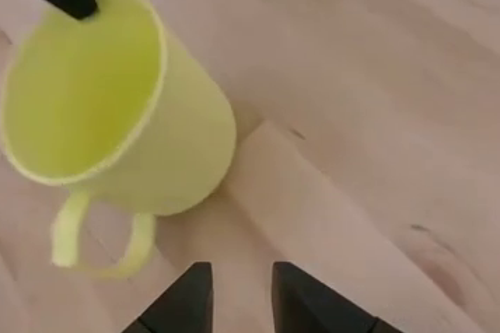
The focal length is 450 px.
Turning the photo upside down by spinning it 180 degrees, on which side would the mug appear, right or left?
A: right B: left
A
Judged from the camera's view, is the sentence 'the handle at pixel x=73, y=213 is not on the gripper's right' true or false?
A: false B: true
B
